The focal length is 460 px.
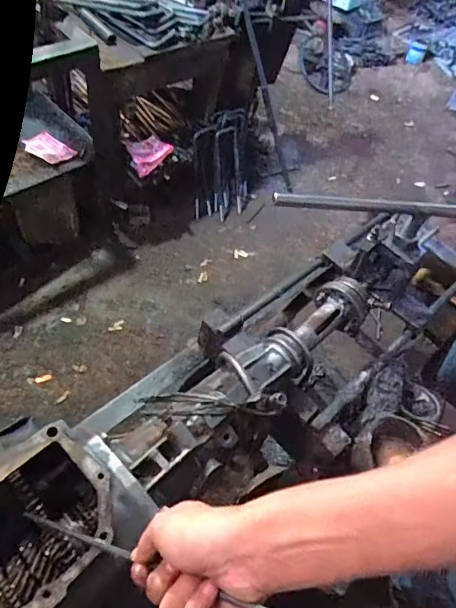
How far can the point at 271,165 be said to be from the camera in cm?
214.2

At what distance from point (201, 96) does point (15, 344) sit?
3.686 ft

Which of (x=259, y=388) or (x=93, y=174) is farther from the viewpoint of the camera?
(x=93, y=174)

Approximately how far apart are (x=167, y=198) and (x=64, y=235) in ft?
1.356

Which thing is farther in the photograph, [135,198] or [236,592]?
[135,198]

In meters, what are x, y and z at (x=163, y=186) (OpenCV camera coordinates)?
(-0.245, -0.447, 1.760)

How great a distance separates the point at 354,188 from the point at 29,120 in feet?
4.572

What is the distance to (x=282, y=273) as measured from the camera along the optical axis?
181.9 cm

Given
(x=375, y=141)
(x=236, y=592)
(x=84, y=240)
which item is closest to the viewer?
(x=236, y=592)

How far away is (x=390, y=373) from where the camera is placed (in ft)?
2.453

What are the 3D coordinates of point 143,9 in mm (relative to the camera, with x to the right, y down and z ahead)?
(-257, -901, 1414)

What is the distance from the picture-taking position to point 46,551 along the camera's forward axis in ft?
1.591

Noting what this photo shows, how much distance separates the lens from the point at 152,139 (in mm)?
1625

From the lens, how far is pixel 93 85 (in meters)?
1.417

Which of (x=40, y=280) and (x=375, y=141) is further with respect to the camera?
(x=375, y=141)

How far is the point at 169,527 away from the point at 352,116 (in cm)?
267.3

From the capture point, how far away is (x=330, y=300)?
2.467 ft

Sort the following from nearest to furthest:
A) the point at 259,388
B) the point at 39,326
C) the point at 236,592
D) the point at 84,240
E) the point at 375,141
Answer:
the point at 236,592 → the point at 259,388 → the point at 39,326 → the point at 84,240 → the point at 375,141

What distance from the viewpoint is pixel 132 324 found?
1.551 metres

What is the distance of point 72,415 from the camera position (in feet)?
4.425

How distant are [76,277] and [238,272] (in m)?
0.594

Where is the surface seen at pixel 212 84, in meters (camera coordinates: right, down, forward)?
(-0.057, -0.803, 1.687)

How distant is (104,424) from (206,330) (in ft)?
0.721
